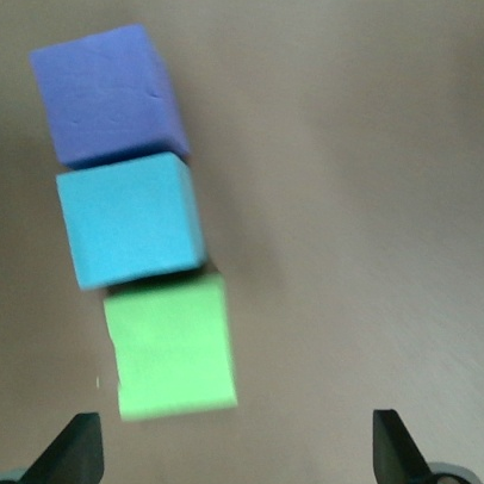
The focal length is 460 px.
> Which half of the frame is the better place to drop a tool that must not touch the blue block seen at (105,88), left or right?
Right
> Suppose the gripper picks items starting from the bottom of the frame and working up. Which of the blue block seen at (105,88) or the green block seen at (168,329) does it pick first?
The green block
